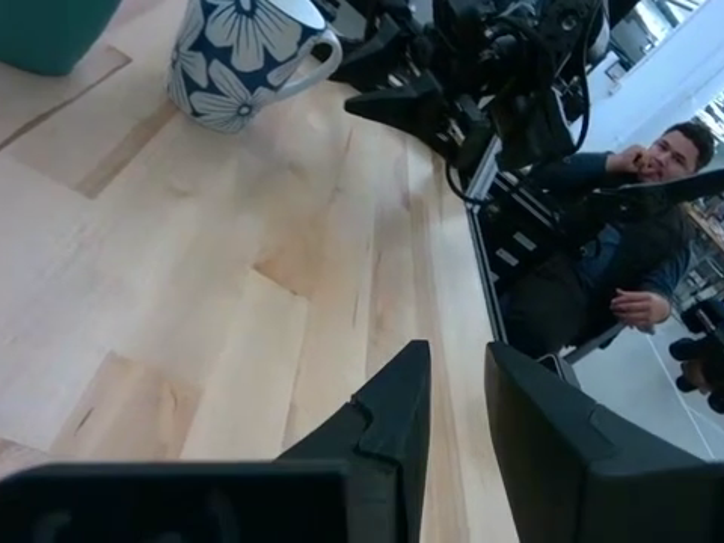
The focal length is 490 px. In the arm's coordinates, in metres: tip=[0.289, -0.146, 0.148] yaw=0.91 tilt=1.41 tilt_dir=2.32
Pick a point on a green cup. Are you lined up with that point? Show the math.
Green cup: pixel (36, 35)
Going straight down, the gripper lands: below the image
Offset right in the image ≈ -0.186 m
Offset up in the image ≈ 0.211 m
Image right, in the arm's axes = (cos(yaw), sin(yaw)) = (cos(0.91), sin(0.91)) = (0.614, 0.790)
Image up, in the arm's axes = (-sin(yaw), cos(yaw)) = (-0.790, 0.614)
Move = offset right × image right + offset up × image up = -0.186 × (0.614, 0.790) + 0.211 × (-0.790, 0.614) = (-0.281, -0.017) m
New position = tip + move = (0.289, -0.146) + (-0.281, -0.017) = (0.008, -0.163) m
Length of the move = √((-0.281)² + (-0.017)²) = 0.282 m
Lined up (within 0.02 m)? 0.282 ≥ 0.02, so no
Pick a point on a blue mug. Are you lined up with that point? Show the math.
Blue mug: pixel (248, 39)
Going straight down, the gripper lands: below the image
Offset right in the image ≈ -0.109 m
Offset up in the image ≈ 0.270 m
Image right, in the arm's axes = (cos(yaw), sin(yaw)) = (cos(0.91), sin(0.91)) = (0.614, 0.790)
Image up, in the arm's axes = (-sin(yaw), cos(yaw)) = (-0.790, 0.614)
Move = offset right × image right + offset up × image up = -0.109 × (0.614, 0.790) + 0.270 × (-0.790, 0.614) = (-0.280, 0.080) m
New position = tip + move = (0.289, -0.146) + (-0.280, 0.080) = (0.009, -0.066) m
Length of the move = √((-0.280)² + 0.080²) = 0.291 m
Lined up (within 0.02 m)? 0.291 ≥ 0.02, so no
